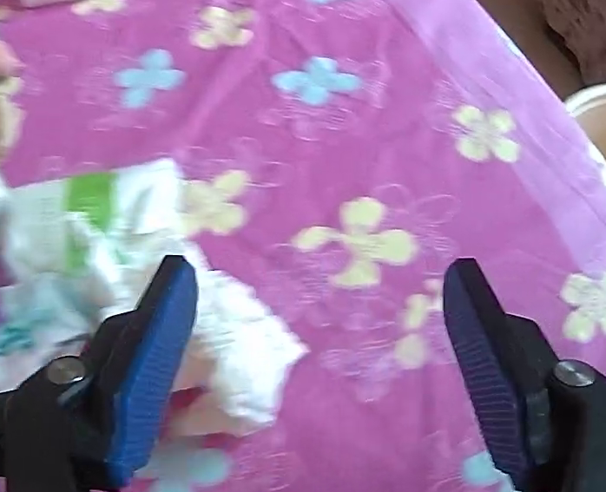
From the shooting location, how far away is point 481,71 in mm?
291

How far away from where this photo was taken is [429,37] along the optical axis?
0.303 metres

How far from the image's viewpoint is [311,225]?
9.38 inches

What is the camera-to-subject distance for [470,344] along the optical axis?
0.102m

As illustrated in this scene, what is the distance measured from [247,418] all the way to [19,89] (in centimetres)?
23.2

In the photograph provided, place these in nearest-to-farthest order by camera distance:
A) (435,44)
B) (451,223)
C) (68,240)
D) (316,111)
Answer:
1. (68,240)
2. (451,223)
3. (316,111)
4. (435,44)

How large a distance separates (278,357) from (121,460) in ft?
0.365

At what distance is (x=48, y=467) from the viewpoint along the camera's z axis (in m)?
0.062

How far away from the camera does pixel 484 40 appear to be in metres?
0.305

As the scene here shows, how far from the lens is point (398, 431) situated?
19.6 centimetres

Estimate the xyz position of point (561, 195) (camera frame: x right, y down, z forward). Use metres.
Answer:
(0.131, -0.021, 0.250)

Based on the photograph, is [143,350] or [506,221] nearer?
[143,350]

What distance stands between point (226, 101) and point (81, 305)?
14.3cm

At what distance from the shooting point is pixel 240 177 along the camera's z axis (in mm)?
249

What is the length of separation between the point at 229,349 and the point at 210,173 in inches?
4.44

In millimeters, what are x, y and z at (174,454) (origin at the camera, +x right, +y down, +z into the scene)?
(-48, 80, 189)

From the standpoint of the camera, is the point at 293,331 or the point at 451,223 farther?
the point at 451,223

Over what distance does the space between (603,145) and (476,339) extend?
457mm

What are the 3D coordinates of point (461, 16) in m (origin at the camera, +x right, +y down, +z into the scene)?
(0.105, -0.148, 0.316)

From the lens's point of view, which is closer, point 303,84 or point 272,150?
point 272,150

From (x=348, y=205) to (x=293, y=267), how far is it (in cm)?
4.1

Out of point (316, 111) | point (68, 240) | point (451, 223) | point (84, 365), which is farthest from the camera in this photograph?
point (316, 111)

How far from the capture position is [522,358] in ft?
0.276
